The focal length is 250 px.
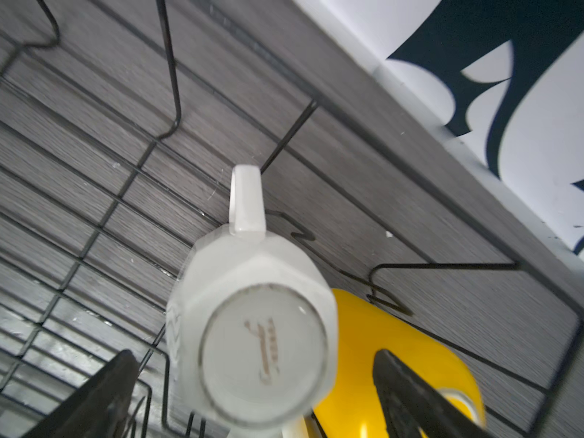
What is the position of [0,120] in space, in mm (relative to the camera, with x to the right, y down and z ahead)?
(-222, -71, 156)

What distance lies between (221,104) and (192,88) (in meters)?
0.03

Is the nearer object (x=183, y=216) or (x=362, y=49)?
(x=183, y=216)

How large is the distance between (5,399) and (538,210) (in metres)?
0.57

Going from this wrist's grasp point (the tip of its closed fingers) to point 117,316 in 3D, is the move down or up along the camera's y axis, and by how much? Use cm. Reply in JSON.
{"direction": "down", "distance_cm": 2.5}

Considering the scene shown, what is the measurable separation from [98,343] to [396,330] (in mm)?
221

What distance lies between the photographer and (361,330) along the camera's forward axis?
0.15m

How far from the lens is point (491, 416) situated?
1.020 ft

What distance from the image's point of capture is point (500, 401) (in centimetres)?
31.5

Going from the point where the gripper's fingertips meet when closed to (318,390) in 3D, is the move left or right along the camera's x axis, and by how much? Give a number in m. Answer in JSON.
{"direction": "right", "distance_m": 0.024}

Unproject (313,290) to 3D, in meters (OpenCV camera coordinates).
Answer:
(0.007, 0.024, 0.090)

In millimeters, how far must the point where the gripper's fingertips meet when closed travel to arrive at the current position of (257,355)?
11

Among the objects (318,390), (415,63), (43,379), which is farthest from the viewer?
(415,63)

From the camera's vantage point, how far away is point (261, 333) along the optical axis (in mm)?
84

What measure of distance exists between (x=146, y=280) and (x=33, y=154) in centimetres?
12.7

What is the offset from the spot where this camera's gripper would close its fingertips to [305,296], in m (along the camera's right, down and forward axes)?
(0.020, -0.025, -0.004)

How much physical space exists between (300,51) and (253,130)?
0.286 ft

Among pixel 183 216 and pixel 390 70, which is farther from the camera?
pixel 390 70

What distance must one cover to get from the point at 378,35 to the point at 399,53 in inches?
1.06

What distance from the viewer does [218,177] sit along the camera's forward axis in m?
0.21

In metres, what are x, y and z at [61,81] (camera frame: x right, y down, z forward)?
(-0.183, -0.102, 0.169)

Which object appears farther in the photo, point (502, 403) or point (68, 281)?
point (502, 403)

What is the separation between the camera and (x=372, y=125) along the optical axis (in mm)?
262

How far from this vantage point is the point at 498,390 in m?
0.31

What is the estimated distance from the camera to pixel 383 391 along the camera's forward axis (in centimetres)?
9.3

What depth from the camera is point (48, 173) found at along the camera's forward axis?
6.56 inches

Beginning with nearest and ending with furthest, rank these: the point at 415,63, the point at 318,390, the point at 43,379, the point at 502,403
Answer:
the point at 318,390, the point at 43,379, the point at 415,63, the point at 502,403
